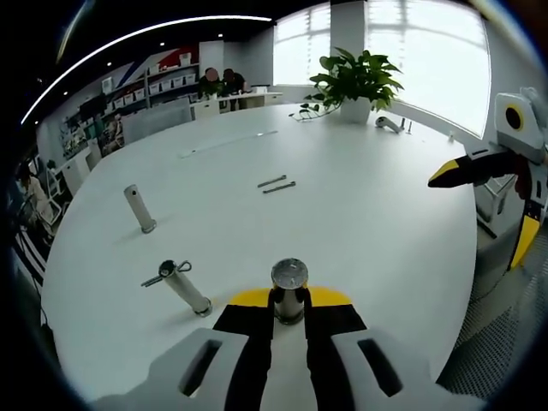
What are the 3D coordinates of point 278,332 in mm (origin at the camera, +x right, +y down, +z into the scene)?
(-6, 95, 117)

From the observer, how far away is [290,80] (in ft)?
9.907

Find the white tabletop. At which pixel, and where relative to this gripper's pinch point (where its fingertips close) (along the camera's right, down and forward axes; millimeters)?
[368,223], offset (100, -41, 97)

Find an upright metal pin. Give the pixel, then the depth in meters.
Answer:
[290,277], 0.093 meters

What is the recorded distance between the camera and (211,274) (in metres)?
0.156

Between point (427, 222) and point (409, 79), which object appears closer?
point (427, 222)

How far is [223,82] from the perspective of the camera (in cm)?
268.3

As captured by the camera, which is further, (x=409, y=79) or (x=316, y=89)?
(x=316, y=89)

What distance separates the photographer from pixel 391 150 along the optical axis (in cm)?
44.5

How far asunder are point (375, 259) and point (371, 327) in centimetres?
7.4

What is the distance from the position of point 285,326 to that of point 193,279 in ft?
0.314

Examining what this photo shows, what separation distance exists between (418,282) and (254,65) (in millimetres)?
5164

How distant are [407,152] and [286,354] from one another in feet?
1.895

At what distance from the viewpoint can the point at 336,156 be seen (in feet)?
1.226

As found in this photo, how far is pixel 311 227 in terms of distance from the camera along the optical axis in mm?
207

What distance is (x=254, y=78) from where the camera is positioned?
3759 millimetres

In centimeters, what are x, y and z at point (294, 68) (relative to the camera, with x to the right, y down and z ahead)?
(17.3, -276.8, 279.8)

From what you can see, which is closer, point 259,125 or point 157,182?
point 157,182

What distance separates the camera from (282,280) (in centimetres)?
9.2

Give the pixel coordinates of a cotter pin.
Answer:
[152, 281]
